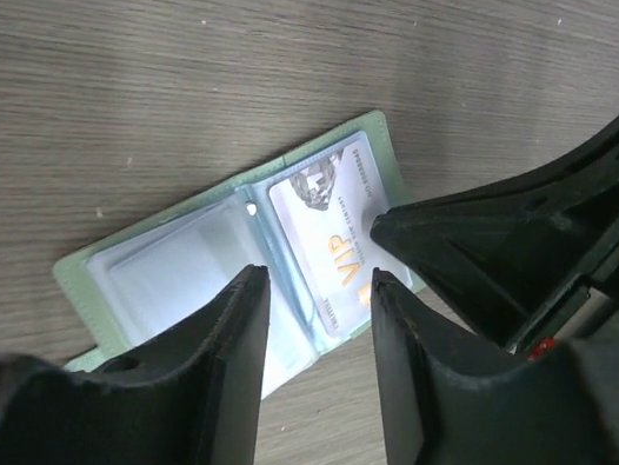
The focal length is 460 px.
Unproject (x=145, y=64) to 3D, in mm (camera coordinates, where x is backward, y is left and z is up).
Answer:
(-177, 62, 64)

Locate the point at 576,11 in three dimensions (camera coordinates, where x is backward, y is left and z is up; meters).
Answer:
(-0.277, -0.167, 0.138)

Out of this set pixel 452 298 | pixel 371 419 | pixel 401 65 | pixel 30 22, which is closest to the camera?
pixel 30 22

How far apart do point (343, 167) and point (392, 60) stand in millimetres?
60

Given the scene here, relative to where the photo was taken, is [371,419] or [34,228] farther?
[371,419]

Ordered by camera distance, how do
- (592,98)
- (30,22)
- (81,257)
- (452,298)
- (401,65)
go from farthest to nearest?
1. (592,98)
2. (401,65)
3. (452,298)
4. (81,257)
5. (30,22)

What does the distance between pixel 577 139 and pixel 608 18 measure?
81 mm

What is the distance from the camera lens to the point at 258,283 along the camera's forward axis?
0.130 meters

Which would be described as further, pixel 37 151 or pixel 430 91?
pixel 430 91

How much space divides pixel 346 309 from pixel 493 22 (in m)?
0.177

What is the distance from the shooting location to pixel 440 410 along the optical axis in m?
0.062

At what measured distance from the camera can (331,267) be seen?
0.227m

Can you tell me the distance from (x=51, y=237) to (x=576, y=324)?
196 mm

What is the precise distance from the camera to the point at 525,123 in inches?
10.93

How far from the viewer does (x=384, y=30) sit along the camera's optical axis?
0.722ft

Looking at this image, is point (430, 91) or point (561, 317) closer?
point (561, 317)

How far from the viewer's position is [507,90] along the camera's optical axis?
0.870ft

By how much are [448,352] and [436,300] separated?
203 mm

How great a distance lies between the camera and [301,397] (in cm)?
24.5

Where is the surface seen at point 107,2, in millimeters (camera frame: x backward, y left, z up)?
(-167, 73, 83)

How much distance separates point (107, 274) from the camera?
0.186m

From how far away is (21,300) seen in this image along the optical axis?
176 millimetres

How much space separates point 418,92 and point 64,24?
0.527 feet
